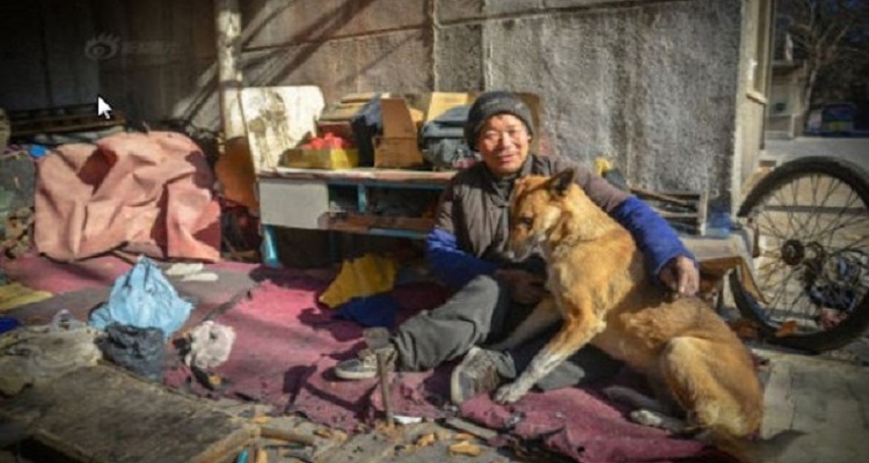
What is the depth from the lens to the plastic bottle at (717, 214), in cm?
437.9
